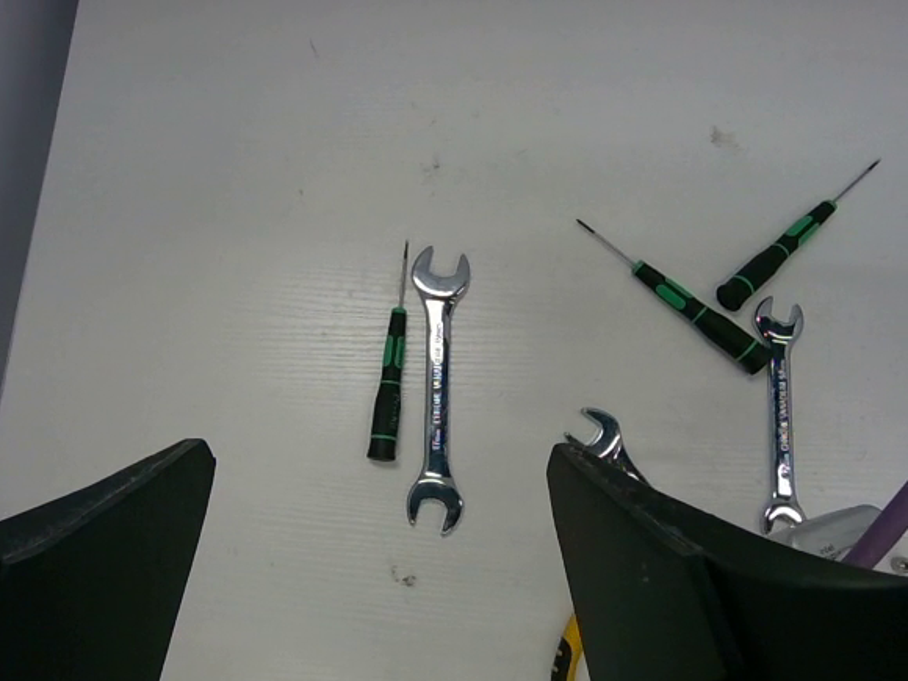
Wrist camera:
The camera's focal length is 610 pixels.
Quick check: is the thin screwdriver at (389, 384) more than 35cm away from the fingertips on the gripper, as the crow flies? (Y/N) Answer: N
fingertips short of the open-end wrench at (437, 389) after moving the gripper 7.2cm forward? (Y/N) Answer: Y
From the camera's viewpoint, is the gripper to the left of the open-end wrench at (437, 389)? (Y/N) Answer: Y
